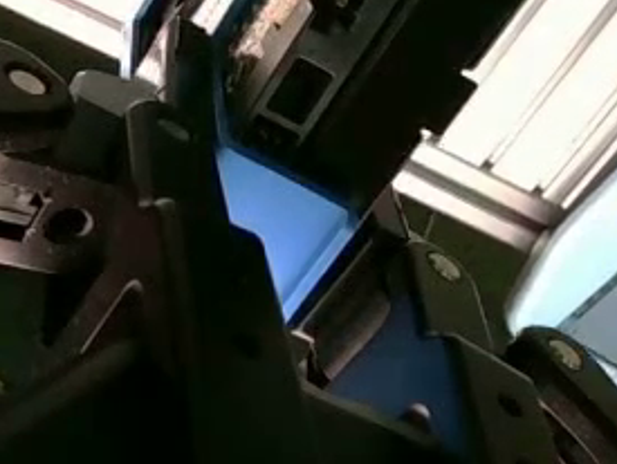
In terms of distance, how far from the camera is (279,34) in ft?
0.435

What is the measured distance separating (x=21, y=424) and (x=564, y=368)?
7.7 cm

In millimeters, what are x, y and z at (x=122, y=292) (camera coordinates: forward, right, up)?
(96, -20, -7)

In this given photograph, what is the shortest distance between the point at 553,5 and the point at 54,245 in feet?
1.463

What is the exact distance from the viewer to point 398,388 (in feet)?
0.369

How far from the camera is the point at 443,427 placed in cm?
10.0

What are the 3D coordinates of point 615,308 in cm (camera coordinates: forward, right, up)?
(58.6, 19.0, -4.7)

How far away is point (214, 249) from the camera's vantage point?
95 millimetres

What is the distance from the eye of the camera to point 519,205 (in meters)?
0.575

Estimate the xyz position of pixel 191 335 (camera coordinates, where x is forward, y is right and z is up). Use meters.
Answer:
(0.082, -0.011, -0.009)

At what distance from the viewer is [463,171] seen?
1.823 ft

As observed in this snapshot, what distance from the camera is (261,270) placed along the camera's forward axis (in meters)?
0.097

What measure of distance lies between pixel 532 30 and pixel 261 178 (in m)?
0.416

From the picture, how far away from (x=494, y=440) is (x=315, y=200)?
49 mm

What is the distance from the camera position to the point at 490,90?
527 mm

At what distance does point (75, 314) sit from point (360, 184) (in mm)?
50

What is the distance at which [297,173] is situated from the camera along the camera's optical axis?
0.134 metres
